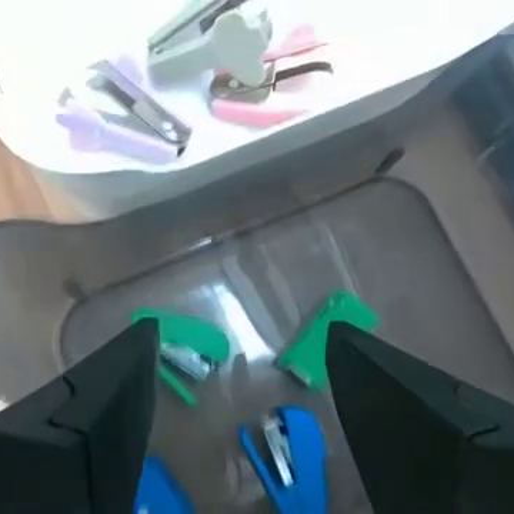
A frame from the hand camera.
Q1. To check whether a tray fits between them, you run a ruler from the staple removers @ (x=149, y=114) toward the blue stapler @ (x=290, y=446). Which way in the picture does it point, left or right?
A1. right

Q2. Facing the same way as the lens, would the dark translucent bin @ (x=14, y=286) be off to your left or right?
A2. left

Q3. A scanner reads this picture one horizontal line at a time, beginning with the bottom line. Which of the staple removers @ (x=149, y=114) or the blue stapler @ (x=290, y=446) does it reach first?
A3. the blue stapler

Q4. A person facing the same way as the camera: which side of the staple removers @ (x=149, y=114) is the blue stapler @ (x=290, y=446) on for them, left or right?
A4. right

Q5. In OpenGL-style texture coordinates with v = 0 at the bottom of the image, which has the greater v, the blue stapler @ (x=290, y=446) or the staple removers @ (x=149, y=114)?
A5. the staple removers

